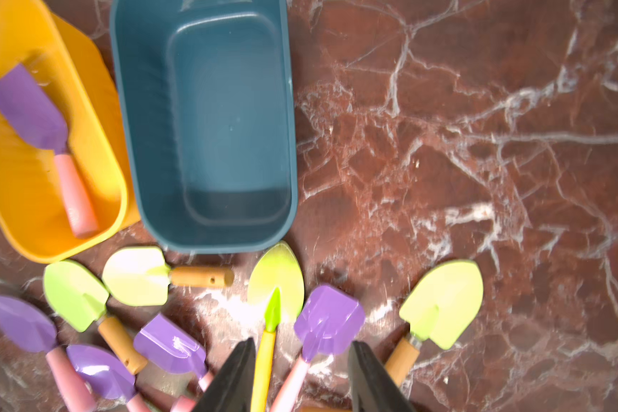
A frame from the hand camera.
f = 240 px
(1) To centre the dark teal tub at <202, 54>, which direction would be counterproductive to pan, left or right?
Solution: Right.
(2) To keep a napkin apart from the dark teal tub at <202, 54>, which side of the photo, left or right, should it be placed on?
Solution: Right.
